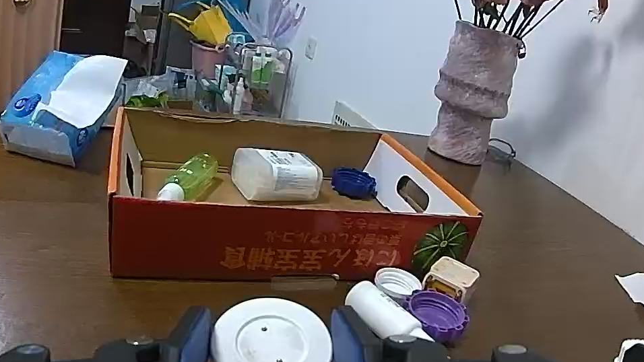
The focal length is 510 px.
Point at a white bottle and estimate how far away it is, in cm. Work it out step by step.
Position in the image: (276, 175)
Opposite edges: (231, 173), (322, 180)
Size in the image = √((322 - 231)² + (180 - 173)²) = 91 px
Actual size ≈ 10.2 cm
Distance = focal length × actual size / size in the image = 510 × 10.2 / 91 = 57.2 cm
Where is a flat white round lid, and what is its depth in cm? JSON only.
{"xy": [273, 355], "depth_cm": 13.5}
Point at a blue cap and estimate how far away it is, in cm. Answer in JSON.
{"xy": [353, 182], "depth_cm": 61.5}
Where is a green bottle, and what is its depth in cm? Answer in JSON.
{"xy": [190, 177], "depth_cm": 50.5}
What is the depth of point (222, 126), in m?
0.58
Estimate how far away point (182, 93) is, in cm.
287.6
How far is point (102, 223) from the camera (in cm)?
44.8
